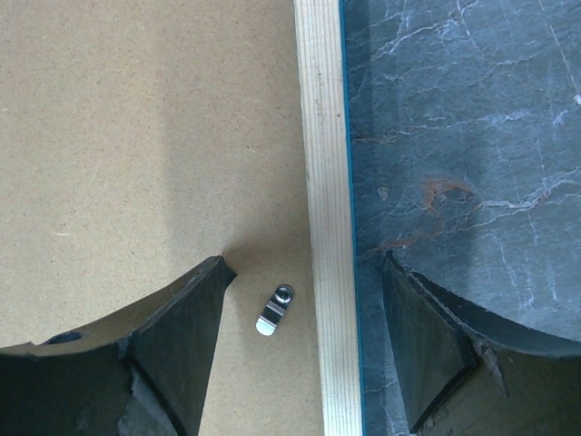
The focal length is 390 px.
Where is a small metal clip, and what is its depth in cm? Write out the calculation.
Pixel: (272, 313)
Opposite edges: (261, 333), (288, 286)
Span in the image = sqrt((288 - 261)^2 + (333 - 286)^2) = 54 px
Physical span: about 2.2 cm
Depth = focal length * physical span / span in the image = 390 * 2.2 / 54 = 15.9 cm
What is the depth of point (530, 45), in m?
0.13
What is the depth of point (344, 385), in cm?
14.5
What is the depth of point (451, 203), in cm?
14.6
